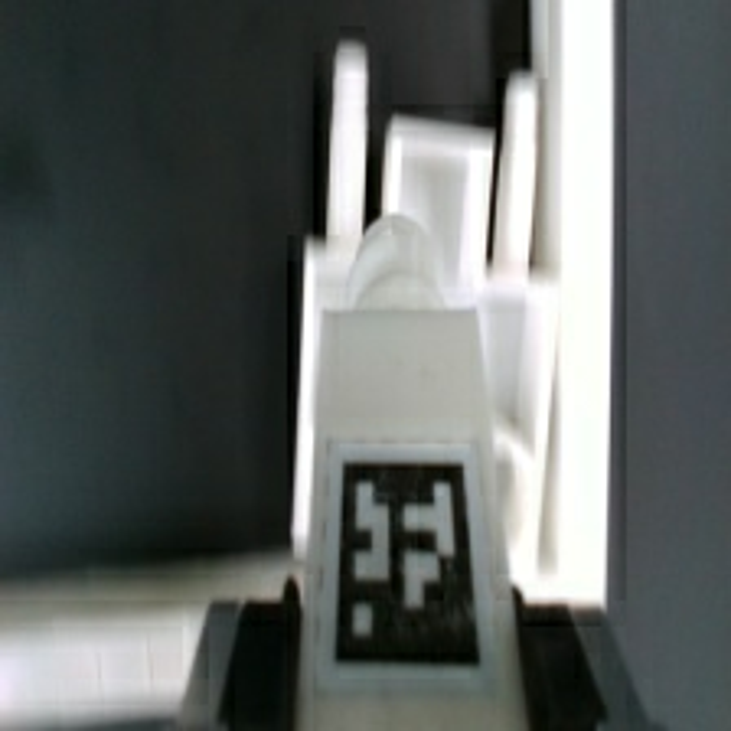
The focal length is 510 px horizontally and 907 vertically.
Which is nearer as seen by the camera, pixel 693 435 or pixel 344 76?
pixel 344 76

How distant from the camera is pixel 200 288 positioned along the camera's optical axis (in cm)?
22.3

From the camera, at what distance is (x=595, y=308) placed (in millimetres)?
207

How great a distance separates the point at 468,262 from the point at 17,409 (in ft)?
0.654

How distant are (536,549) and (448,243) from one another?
0.084m

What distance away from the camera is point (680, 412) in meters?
0.249

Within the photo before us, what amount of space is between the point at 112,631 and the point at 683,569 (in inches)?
10.42

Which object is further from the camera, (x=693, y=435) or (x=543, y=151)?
(x=693, y=435)

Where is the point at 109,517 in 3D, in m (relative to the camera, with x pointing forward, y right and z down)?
(0.231, -0.117, 0.040)

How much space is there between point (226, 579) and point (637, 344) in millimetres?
199

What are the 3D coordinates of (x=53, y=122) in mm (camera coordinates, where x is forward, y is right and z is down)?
(213, -130, -55)

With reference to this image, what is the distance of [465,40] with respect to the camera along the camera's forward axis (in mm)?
224

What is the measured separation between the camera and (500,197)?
21.9cm

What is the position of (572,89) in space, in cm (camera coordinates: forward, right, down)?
(20.0, 7.8, -5.9)

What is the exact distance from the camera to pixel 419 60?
0.731 feet

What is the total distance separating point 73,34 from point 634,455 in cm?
27.0

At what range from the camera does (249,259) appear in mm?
224

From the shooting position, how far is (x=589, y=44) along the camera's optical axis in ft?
0.652

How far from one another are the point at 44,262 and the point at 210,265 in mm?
68

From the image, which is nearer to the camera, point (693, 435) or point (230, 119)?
point (230, 119)

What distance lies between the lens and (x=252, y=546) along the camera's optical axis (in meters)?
0.237
